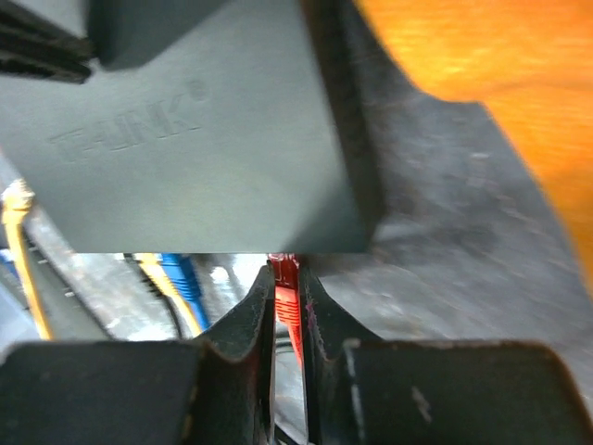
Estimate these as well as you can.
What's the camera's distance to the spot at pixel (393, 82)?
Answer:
9.8 cm
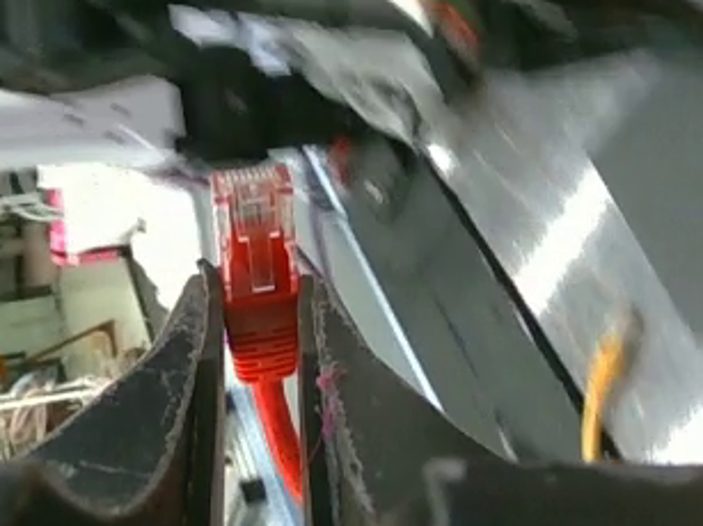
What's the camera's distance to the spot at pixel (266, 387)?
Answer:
15.6 cm
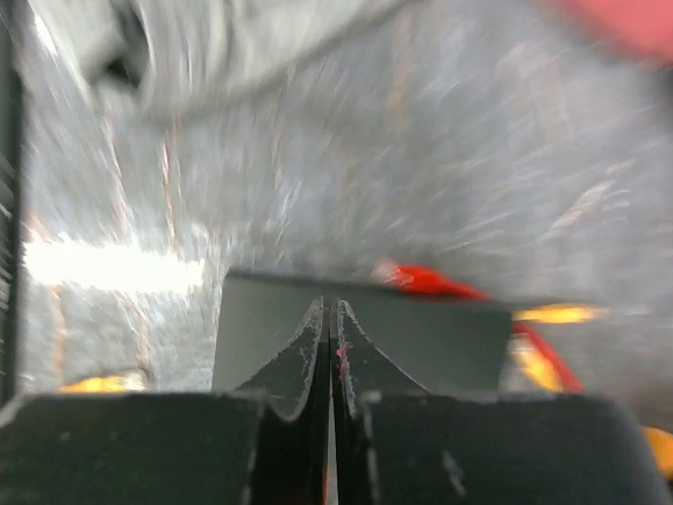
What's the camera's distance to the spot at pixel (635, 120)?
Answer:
27.3 cm
